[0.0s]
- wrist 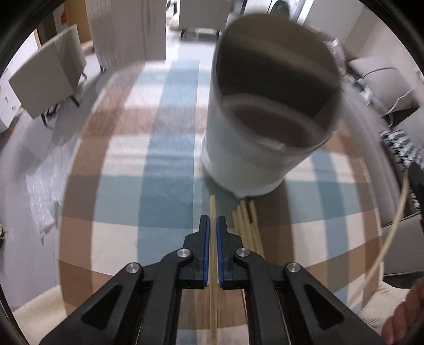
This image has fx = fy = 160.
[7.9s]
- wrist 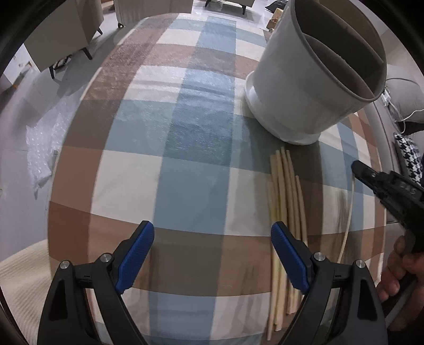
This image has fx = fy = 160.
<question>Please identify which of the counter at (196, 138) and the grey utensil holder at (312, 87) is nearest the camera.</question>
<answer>the grey utensil holder</answer>
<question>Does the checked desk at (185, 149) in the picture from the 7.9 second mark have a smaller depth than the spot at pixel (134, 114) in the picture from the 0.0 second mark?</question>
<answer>yes</answer>
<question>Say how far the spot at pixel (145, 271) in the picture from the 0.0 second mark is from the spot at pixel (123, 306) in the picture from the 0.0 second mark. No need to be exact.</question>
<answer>1 inch</answer>
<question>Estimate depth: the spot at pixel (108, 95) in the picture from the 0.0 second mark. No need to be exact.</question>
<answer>9 inches</answer>
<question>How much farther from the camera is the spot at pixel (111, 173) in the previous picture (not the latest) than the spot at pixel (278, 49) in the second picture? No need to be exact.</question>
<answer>3 inches</answer>
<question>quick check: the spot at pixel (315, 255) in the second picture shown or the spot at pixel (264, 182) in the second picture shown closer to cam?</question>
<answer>the spot at pixel (315, 255) in the second picture shown</answer>
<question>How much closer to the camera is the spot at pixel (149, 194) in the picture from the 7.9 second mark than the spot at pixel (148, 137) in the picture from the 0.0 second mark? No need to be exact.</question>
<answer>2 inches</answer>
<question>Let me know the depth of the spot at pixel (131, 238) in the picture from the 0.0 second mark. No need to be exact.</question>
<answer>6 inches</answer>
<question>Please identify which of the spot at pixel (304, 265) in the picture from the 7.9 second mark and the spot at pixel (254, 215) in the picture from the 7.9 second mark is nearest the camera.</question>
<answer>the spot at pixel (304, 265) in the picture from the 7.9 second mark</answer>
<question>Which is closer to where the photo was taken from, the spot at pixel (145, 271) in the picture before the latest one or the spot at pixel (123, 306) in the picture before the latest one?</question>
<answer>the spot at pixel (123, 306) in the picture before the latest one</answer>
